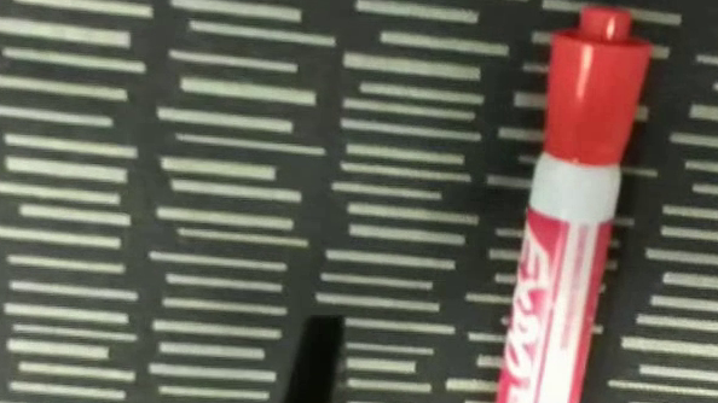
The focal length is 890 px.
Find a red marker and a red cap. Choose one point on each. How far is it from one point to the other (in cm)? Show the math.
Red marker: pixel (565, 285), depth ≈ 18.2 cm
Red cap: pixel (597, 97), depth ≈ 16.3 cm
Gap across the image ≈ 3.6 cm
Depth gap = 18.2 - 16.3 = 1.9 cm
Straight-line distance = sqrt(gap across the image^2 + depth gap^2) = sqrt(3.6^2 + 1.9^2) = 4.1 cm
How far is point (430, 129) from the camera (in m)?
0.183
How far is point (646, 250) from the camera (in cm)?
19.6
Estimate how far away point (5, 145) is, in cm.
18.1
